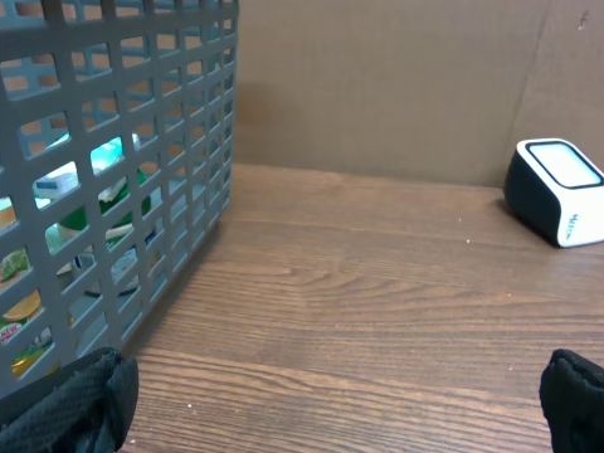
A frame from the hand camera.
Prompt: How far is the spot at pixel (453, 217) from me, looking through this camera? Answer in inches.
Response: 19.9 in

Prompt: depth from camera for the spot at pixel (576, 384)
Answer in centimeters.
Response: 7.7 cm

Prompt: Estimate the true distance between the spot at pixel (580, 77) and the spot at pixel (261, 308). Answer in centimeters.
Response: 49.4 cm

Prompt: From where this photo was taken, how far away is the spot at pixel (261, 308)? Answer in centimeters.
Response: 36.2 cm

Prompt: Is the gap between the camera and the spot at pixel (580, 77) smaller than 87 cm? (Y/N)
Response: Y

